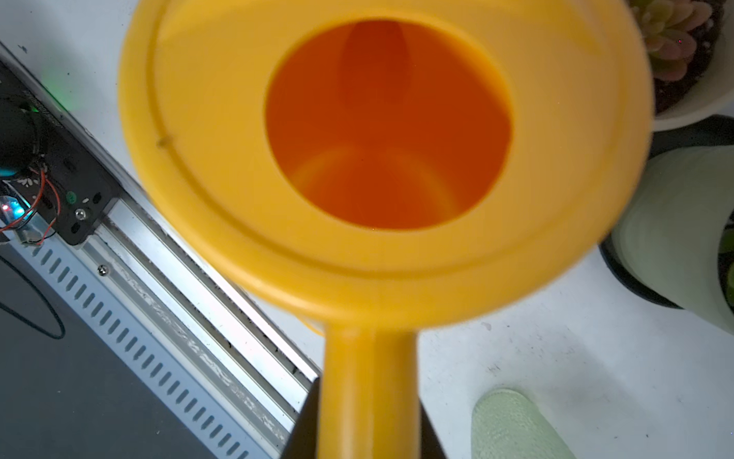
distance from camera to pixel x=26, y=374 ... 34.6cm.
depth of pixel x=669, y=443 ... 30.2cm.
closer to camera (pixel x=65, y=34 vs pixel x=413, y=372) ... Pixel x=413, y=372.
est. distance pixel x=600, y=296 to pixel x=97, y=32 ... 46.2cm.
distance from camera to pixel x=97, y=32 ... 27.8cm.
